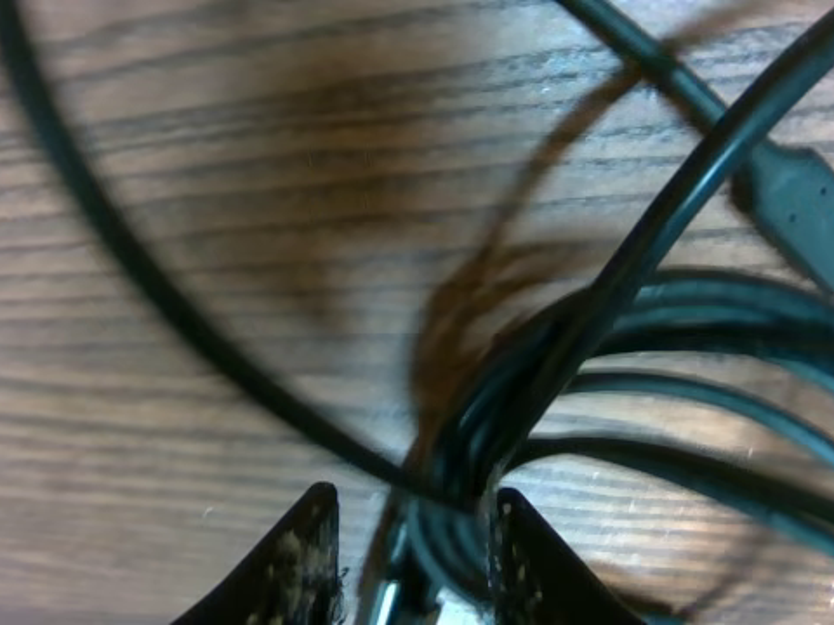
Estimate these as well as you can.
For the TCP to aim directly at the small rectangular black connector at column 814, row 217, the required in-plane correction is 7.4 cm to the right and 4.2 cm up.
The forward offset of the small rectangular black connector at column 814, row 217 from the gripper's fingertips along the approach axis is 3.1 cm.
